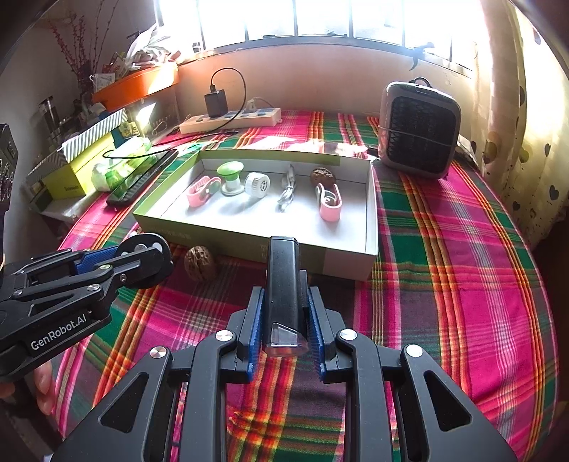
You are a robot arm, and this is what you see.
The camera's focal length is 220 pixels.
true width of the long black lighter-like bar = 2.0 cm.
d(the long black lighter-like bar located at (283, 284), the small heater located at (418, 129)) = 26.7 cm.
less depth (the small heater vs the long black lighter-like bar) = The long black lighter-like bar.
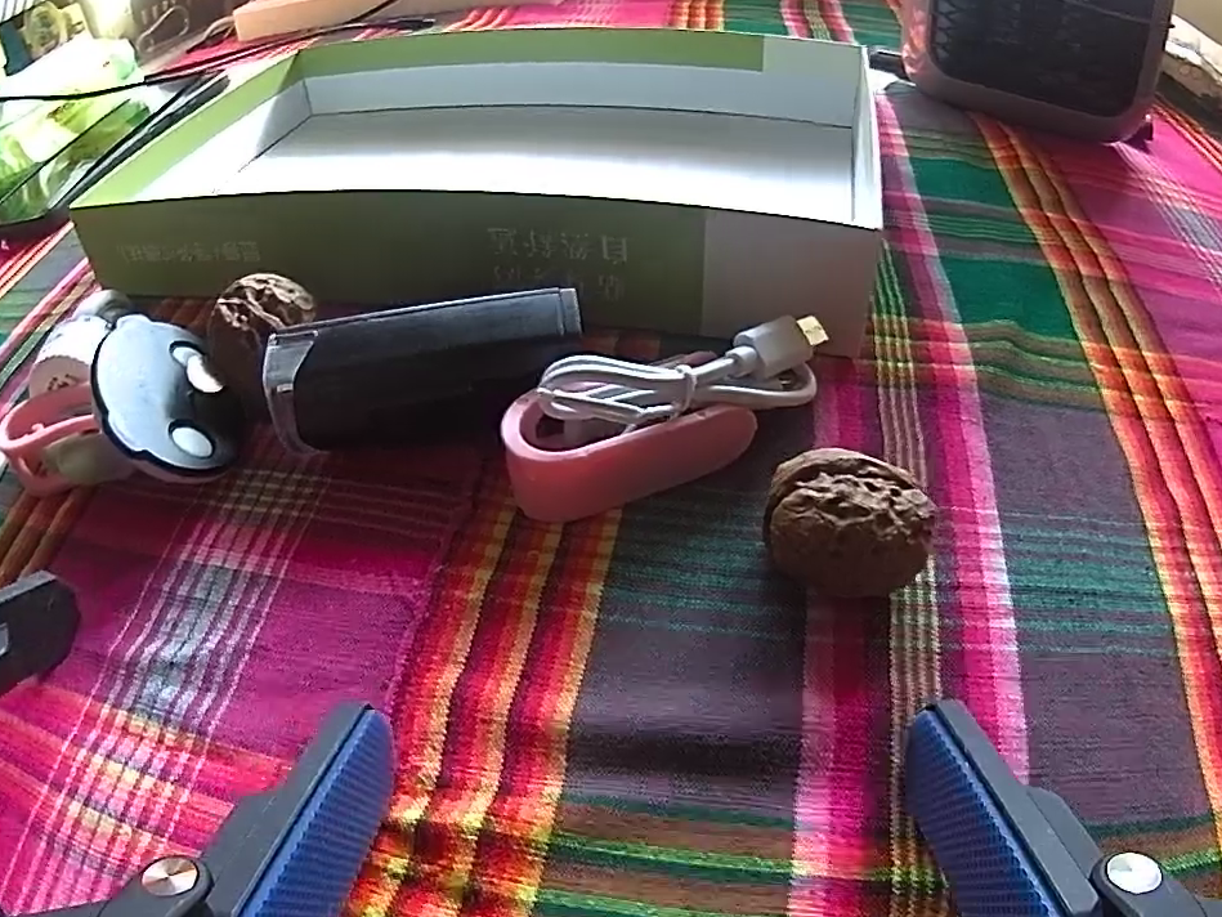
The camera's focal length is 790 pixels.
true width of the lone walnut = 2.9 cm.
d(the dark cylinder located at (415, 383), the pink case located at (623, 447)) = 4.5 cm.
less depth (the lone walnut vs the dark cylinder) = The lone walnut.
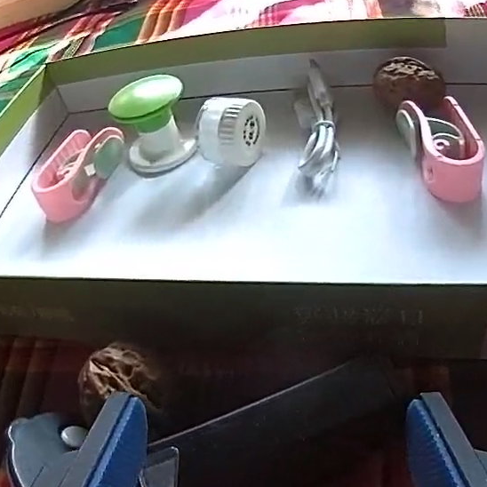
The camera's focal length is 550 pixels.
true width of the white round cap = 2.7 cm.
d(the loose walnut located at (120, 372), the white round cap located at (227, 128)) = 10.7 cm.
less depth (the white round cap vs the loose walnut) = The loose walnut.
